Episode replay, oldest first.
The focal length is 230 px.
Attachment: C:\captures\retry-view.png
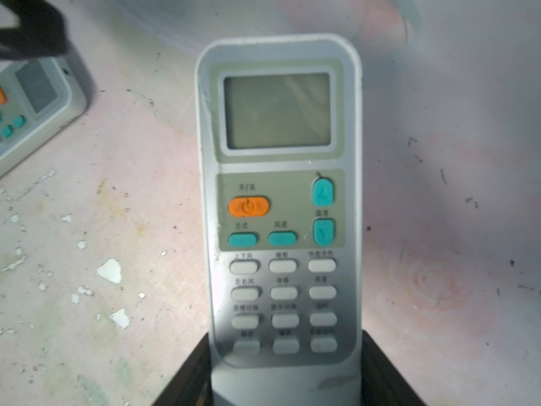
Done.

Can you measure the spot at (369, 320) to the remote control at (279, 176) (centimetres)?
13.5 cm

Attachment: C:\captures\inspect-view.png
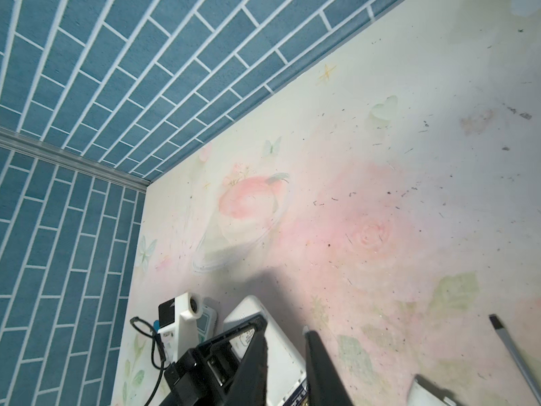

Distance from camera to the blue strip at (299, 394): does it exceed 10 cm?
Yes

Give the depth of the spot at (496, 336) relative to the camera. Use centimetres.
17.7 cm

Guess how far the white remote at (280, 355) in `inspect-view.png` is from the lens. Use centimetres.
24.8 cm

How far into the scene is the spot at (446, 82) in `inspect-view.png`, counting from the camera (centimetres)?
26.1 cm

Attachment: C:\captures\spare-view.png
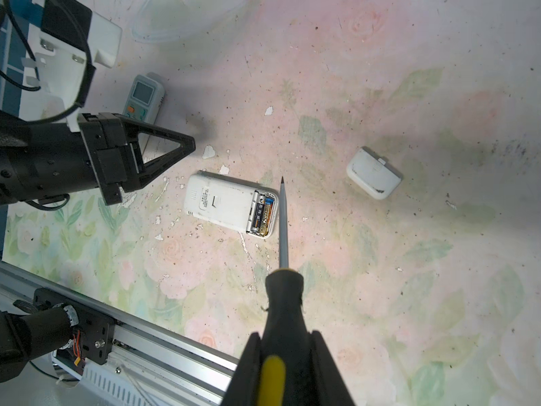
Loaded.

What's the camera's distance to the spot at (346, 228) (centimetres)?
25.6 cm

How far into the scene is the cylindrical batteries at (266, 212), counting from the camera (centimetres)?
28.2 cm

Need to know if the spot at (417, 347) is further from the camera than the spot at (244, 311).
No

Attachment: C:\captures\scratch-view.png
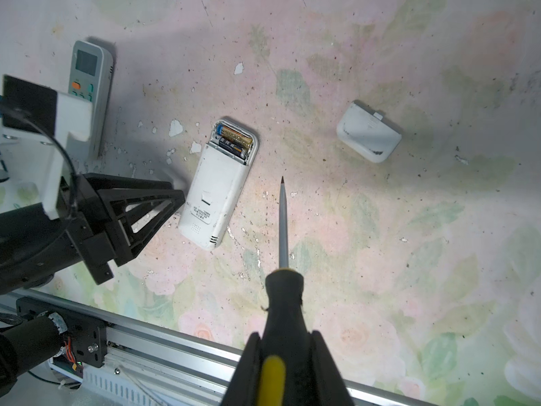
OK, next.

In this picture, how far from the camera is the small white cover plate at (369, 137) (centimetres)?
20.3 cm

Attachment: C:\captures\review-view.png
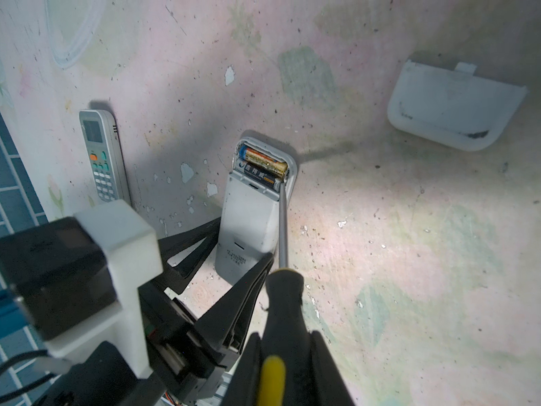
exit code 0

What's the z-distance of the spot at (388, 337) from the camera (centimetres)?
16.8 cm

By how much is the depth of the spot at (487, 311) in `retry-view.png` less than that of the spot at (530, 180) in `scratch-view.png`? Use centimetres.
2.8 cm

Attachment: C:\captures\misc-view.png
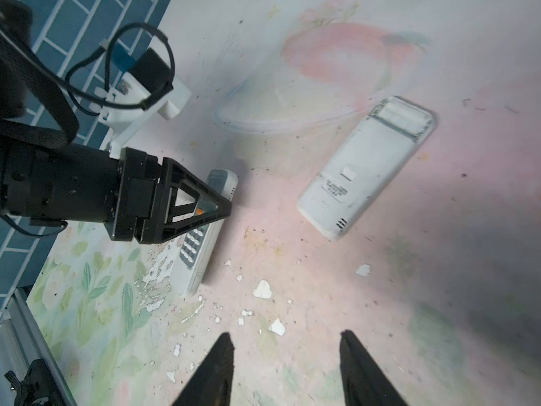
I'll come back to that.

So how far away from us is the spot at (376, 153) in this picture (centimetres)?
20.0 cm

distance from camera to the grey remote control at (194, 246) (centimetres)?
24.8 cm

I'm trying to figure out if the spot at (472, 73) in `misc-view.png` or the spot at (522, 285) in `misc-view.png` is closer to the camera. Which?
The spot at (522, 285) in `misc-view.png`

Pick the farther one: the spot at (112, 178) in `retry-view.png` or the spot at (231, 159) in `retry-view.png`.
The spot at (112, 178) in `retry-view.png`

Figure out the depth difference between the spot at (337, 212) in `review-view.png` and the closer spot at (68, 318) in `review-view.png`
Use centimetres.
7.6 cm

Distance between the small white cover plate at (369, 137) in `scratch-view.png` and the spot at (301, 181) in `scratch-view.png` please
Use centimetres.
7.5 cm

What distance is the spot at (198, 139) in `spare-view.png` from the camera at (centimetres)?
34.0 cm

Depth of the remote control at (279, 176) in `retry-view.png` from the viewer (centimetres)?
7.6 cm

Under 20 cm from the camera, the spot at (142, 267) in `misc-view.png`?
No

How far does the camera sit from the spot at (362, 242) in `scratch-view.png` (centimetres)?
22.1 cm

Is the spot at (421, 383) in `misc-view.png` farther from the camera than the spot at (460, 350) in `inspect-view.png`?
No

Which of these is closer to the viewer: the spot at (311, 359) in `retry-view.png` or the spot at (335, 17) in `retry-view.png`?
The spot at (311, 359) in `retry-view.png`

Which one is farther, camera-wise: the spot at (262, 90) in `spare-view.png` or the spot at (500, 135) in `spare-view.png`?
The spot at (262, 90) in `spare-view.png`

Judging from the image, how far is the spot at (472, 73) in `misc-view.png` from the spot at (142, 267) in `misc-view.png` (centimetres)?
43.0 cm

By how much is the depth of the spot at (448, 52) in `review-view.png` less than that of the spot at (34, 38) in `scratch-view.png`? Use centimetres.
24.4 cm

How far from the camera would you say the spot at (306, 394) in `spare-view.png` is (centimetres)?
6.3 cm

